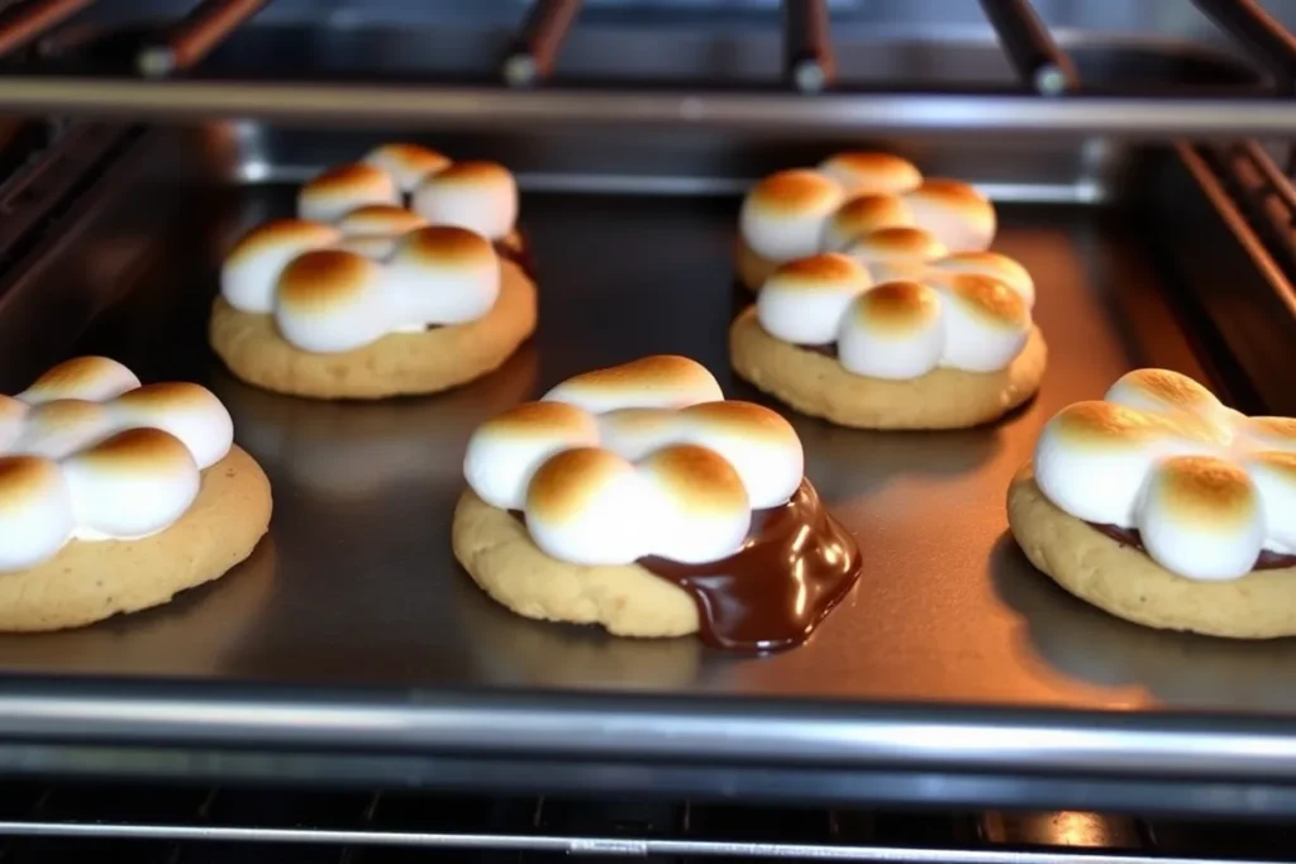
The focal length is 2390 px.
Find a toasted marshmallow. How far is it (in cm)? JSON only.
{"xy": [641, 386], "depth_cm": 56.7}
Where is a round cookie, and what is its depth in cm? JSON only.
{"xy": [377, 357], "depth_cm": 64.2}
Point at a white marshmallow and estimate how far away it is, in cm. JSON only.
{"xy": [523, 448], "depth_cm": 54.7}
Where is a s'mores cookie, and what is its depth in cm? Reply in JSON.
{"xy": [651, 511], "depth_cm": 53.4}
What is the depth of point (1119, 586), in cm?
54.5
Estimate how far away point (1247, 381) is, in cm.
64.5
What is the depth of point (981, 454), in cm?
62.4
